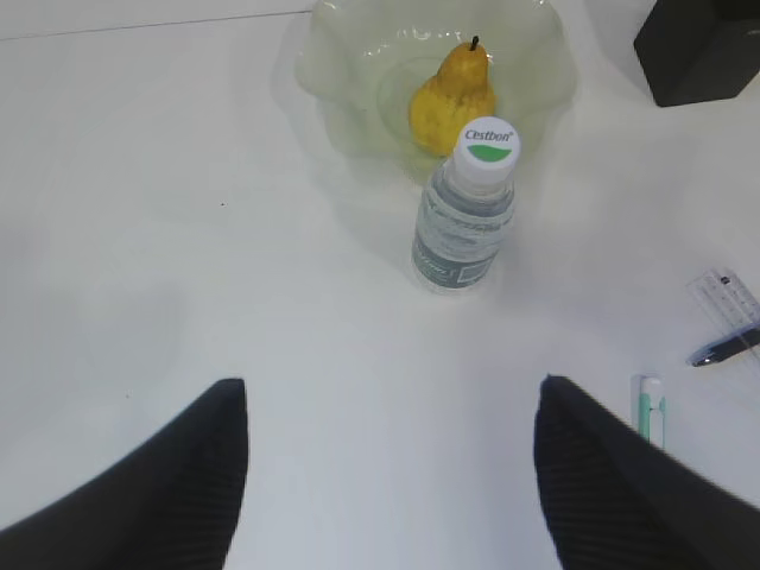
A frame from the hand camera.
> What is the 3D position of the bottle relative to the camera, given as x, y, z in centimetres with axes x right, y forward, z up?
(4.7, 31.2, 3.8)
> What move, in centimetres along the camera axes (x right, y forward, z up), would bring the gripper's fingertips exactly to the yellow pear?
(5.4, 31.1, 15.7)
